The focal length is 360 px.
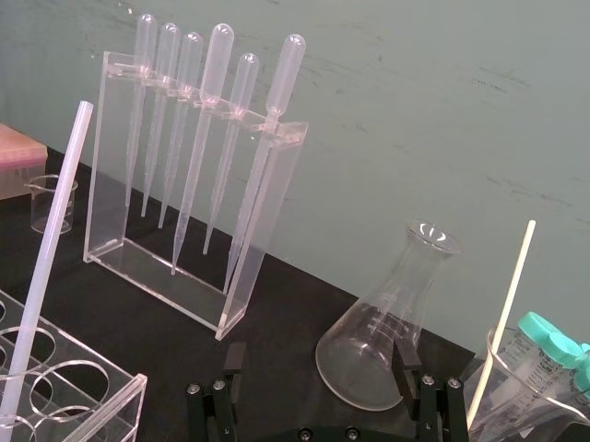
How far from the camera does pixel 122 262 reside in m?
0.35

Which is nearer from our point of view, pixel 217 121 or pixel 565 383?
pixel 565 383

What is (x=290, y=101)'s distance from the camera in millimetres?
649

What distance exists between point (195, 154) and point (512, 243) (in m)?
0.54

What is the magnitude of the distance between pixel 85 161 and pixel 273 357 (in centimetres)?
77.6

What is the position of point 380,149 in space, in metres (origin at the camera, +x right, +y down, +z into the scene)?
(0.138, -0.131, 0.614)

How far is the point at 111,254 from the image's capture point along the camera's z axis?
35.0 centimetres

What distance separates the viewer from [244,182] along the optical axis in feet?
2.39

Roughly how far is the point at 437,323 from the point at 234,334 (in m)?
0.48

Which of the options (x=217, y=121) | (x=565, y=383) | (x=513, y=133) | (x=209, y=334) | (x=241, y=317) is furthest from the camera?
(x=217, y=121)

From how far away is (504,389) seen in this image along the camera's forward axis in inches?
10.14

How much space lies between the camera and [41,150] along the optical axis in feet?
1.29

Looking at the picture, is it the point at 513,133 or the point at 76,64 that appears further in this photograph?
the point at 76,64

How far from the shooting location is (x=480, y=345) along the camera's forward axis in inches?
25.60

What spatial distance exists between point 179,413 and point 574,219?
603 millimetres

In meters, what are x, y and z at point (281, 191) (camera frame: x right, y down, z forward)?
(-0.013, -0.027, 0.286)

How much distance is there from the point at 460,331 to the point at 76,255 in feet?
2.04

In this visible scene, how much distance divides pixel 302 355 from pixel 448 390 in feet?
0.64

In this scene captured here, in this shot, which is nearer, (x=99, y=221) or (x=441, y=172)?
(x=99, y=221)

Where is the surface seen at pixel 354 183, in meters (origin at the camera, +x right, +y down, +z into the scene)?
(0.100, -0.077, 0.648)

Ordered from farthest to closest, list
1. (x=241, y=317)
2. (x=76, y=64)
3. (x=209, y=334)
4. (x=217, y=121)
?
(x=76, y=64)
(x=217, y=121)
(x=241, y=317)
(x=209, y=334)

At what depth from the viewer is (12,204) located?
376 millimetres

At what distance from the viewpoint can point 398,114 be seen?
0.59 metres
